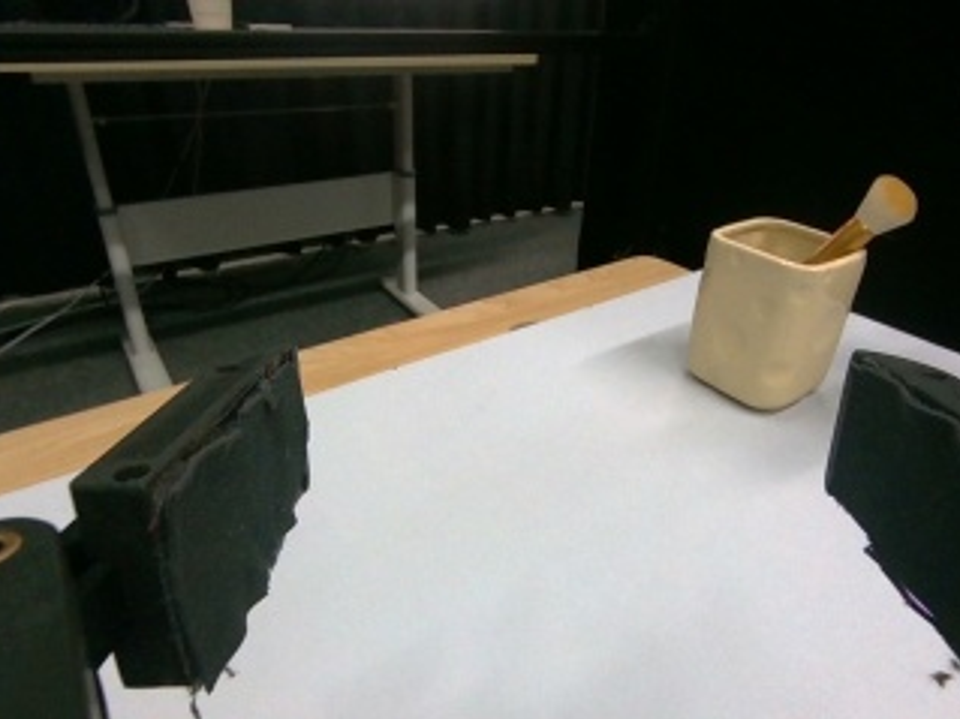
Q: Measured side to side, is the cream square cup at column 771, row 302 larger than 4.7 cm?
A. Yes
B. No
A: A
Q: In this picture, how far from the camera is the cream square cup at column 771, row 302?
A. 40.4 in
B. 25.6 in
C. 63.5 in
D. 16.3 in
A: D
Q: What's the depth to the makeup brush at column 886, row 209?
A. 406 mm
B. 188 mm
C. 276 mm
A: A
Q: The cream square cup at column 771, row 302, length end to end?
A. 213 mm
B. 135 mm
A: B
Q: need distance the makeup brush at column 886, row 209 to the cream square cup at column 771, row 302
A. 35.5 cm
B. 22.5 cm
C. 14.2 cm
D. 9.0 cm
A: D
